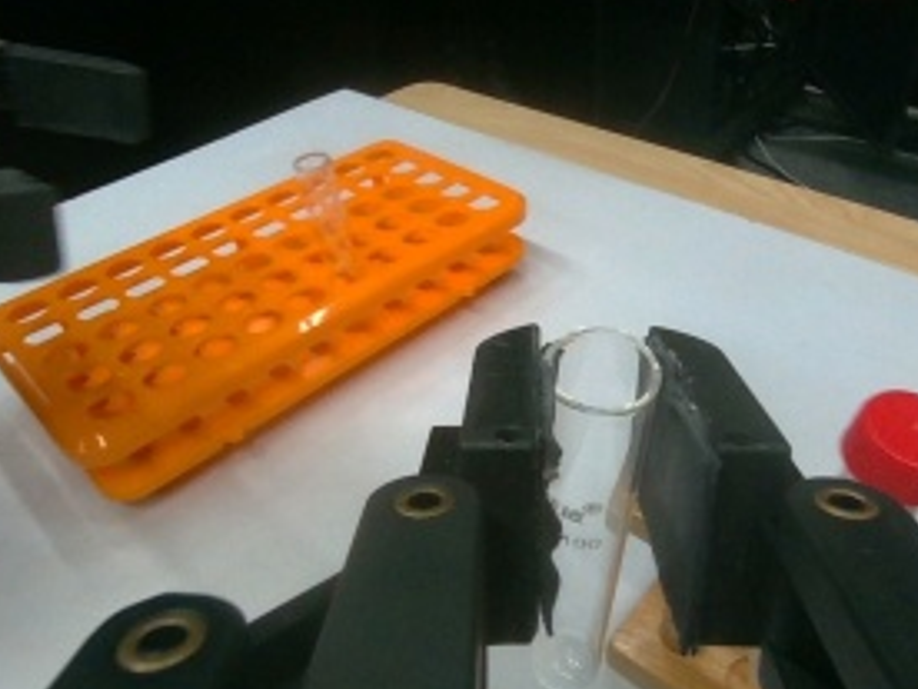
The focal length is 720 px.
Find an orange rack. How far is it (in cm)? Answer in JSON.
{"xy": [191, 334], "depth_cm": 30.8}
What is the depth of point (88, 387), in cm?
28.6
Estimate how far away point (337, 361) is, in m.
0.33
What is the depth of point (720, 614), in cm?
7.9
